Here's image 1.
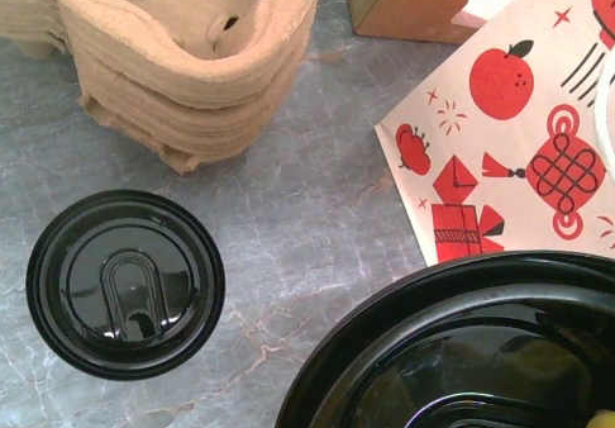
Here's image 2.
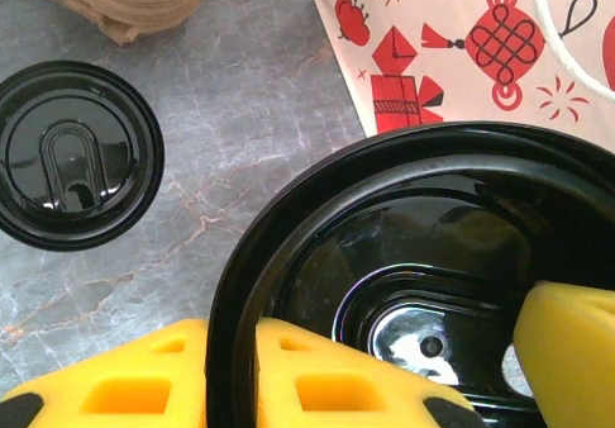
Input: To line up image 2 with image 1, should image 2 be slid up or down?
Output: down
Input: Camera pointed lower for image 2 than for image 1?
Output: yes
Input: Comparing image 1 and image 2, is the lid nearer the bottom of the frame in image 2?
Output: no
